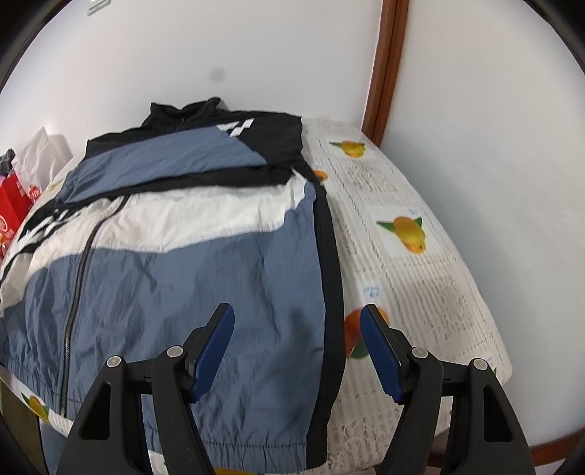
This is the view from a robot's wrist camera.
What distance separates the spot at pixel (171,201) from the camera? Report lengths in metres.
0.284 metres
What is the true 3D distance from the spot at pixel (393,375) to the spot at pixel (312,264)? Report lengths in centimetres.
15.5 centimetres
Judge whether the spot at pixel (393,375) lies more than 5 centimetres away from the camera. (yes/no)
yes
